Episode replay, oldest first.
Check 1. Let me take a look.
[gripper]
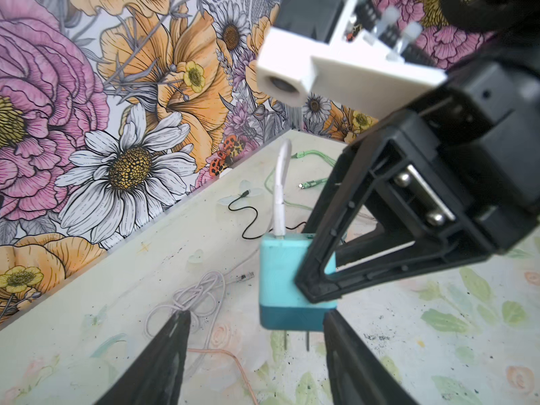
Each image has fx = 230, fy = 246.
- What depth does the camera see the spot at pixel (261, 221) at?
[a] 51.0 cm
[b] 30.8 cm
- a
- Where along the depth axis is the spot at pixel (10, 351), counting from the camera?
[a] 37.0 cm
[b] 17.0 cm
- a
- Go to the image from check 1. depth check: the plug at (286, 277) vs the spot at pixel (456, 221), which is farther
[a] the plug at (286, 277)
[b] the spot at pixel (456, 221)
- a
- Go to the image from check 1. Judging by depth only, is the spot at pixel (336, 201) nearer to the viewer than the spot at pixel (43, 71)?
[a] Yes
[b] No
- a
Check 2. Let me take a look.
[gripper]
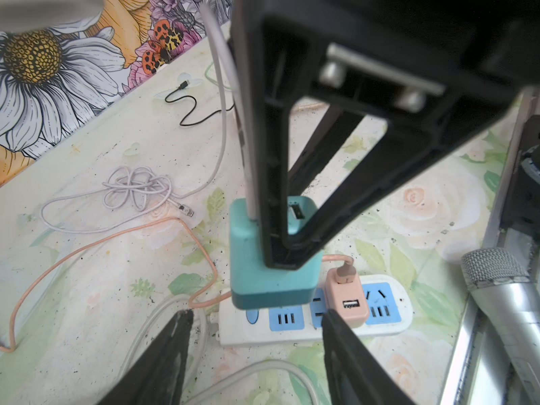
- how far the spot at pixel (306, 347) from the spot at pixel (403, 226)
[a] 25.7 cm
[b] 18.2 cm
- b
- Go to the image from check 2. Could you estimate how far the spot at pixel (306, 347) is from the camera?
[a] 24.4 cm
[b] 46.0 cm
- a
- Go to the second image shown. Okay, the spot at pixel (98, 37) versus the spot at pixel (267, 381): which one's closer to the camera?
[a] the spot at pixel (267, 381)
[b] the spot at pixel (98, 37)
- a
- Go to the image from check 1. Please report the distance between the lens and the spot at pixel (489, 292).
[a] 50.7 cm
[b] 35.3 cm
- b
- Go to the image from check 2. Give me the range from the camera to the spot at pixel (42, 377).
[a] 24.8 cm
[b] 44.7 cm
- a
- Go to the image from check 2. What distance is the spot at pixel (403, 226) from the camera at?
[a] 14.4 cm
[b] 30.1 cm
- b
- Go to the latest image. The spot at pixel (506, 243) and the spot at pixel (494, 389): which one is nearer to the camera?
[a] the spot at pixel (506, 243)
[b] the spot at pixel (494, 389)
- b
